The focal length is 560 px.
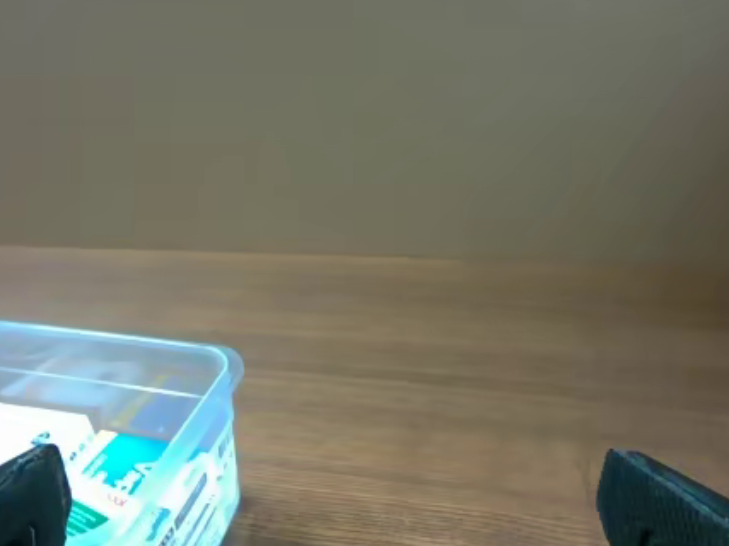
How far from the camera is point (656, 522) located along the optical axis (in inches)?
3.21

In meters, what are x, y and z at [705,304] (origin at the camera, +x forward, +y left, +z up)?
(0.529, -0.322, -0.030)

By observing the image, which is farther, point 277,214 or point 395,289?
point 277,214

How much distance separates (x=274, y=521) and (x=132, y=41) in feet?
1.64

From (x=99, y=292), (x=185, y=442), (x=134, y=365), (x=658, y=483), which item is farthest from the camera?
(x=99, y=292)

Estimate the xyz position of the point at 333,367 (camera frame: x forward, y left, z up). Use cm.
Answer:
(45.0, 2.5, -7.7)

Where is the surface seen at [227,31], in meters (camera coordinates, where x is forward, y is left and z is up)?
(0.553, 0.138, 0.244)

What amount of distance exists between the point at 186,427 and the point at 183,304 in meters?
0.33

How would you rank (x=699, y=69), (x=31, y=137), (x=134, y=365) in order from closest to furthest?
(x=134, y=365) → (x=699, y=69) → (x=31, y=137)

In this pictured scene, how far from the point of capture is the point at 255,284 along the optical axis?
1.940 feet

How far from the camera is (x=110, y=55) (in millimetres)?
578

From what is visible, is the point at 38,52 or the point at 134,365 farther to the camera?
the point at 38,52

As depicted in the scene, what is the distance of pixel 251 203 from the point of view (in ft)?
2.08

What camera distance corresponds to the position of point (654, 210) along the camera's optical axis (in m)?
0.58

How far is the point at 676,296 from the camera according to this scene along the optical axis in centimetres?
54.8

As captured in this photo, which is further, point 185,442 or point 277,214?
point 277,214

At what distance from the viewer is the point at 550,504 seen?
1.055 ft

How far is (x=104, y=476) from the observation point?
300 millimetres

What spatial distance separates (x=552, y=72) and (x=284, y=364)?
0.37 metres

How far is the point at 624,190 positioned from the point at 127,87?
1.769ft

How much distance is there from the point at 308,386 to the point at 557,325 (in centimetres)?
23.3

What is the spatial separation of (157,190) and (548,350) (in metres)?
0.46

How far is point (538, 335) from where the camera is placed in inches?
19.20
